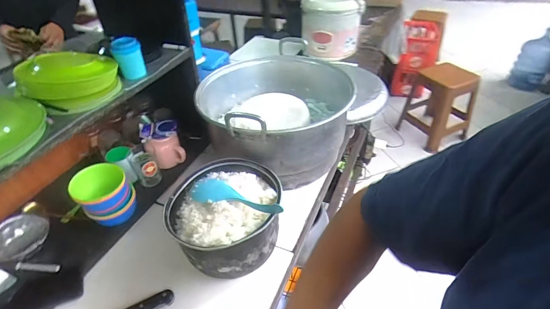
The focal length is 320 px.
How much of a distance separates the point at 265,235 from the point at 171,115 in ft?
1.87

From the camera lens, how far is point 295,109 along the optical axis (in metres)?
0.90

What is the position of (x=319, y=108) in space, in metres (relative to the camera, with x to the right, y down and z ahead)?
(0.145, -0.152, 1.039)

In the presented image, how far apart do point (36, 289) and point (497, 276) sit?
80.3 cm

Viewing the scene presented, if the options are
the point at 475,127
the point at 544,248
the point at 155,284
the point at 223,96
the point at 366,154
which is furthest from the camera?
the point at 475,127

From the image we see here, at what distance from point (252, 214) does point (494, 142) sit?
0.48 m

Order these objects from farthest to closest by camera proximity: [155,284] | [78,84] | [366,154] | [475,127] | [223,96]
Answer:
[475,127] → [366,154] → [223,96] → [155,284] → [78,84]

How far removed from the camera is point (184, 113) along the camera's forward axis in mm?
1007

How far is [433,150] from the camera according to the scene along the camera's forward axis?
7.658ft

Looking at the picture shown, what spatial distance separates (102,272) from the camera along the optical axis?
69.9 cm

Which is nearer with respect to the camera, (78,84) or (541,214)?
(541,214)

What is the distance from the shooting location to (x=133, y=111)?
0.97 metres

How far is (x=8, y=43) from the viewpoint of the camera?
5.061ft

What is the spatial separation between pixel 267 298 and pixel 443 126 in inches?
81.90

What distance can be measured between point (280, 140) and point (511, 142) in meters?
0.52

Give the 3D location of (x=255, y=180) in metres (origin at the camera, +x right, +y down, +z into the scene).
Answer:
(-0.043, 0.056, 0.689)

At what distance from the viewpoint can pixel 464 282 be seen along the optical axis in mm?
222

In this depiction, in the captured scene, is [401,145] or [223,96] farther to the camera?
[401,145]

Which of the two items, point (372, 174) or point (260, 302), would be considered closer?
point (260, 302)

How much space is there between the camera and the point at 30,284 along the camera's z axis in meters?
0.66

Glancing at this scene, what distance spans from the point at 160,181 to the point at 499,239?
2.763 feet

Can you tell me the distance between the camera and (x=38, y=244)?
70.3cm

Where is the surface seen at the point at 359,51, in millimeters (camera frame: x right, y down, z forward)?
(386, -471, 1448)
